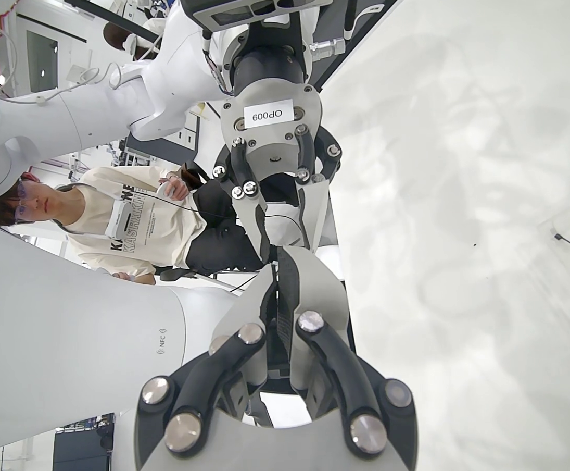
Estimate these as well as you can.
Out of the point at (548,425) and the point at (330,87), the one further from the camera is the point at (330,87).
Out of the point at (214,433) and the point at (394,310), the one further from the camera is the point at (394,310).
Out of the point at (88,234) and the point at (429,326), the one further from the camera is the point at (88,234).
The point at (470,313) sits 0.22 meters from the camera.
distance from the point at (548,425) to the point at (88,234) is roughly 1.18 meters
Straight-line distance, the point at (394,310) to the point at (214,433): 0.26 meters.
